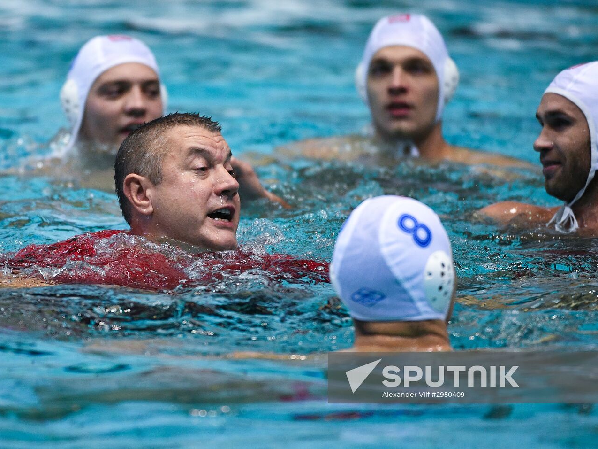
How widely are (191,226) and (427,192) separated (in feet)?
15.3

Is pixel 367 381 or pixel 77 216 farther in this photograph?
pixel 77 216

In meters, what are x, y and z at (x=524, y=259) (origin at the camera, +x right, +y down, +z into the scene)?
(1.21, 0.19, 9.14)

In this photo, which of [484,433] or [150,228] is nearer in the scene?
[484,433]

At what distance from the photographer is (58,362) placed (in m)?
6.75

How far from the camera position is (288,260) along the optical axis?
27.5ft

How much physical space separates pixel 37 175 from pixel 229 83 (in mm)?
8373

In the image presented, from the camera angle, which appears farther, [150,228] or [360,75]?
[360,75]

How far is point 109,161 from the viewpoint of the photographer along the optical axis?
44.7ft

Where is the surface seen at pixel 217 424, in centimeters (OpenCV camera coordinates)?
(-28, 67, 575)

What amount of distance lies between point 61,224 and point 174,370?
4824mm

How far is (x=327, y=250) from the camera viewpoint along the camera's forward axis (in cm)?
958

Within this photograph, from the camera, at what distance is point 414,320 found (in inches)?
234

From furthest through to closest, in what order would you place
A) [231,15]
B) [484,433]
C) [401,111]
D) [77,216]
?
1. [231,15]
2. [401,111]
3. [77,216]
4. [484,433]

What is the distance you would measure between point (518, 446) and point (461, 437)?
8.1 inches

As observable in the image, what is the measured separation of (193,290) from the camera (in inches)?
298

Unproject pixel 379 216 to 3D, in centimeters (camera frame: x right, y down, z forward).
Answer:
(28, -3, 588)

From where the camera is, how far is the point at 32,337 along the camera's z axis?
23.0ft

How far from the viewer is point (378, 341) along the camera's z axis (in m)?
5.98

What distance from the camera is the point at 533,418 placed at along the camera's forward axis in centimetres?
578

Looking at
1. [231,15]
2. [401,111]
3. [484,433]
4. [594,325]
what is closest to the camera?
[484,433]

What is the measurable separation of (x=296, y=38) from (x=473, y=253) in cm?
1637

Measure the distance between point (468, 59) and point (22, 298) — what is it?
17.0 metres
